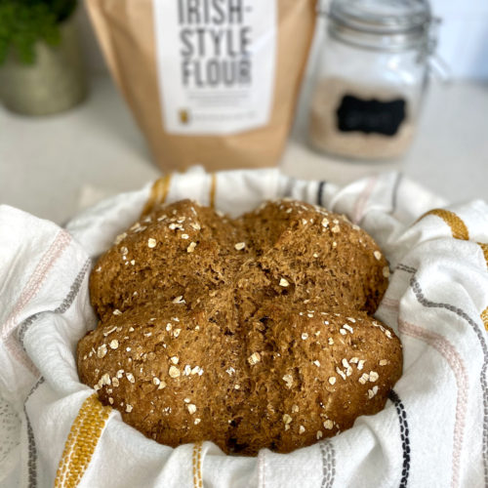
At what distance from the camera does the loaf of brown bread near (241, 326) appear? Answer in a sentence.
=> The range from the camera to the loaf of brown bread near (241, 326) is 56.7 centimetres.
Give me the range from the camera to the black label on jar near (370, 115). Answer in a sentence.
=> From the lens, the black label on jar near (370, 115) is about 86.1 centimetres away.
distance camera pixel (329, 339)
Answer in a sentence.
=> Along the camera's viewing axis, pixel (329, 339) is 54.1 centimetres out.
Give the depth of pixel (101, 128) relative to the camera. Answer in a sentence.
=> From the viewpoint of this photo, pixel (101, 128) is 97.8 centimetres away.
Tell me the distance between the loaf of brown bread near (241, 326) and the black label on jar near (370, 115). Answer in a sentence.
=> The distance of the loaf of brown bread near (241, 326) from the black label on jar near (370, 115) is about 36.5 centimetres.
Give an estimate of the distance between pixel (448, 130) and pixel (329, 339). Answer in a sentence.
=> Between pixel (448, 130) and pixel (329, 339), the distance is 51.9 centimetres.
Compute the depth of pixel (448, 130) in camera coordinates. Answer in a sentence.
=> The camera sees pixel (448, 130) at a depth of 99.3 centimetres.
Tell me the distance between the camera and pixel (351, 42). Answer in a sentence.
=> The photo places pixel (351, 42) at a depth of 84.6 centimetres.
